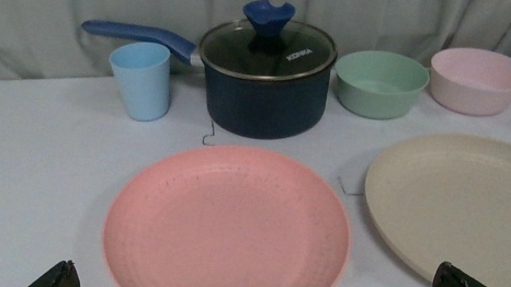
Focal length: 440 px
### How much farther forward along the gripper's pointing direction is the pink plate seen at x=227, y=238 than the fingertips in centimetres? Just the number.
26.2

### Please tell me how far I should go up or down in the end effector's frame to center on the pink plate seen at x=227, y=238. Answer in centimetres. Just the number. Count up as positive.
-19.9

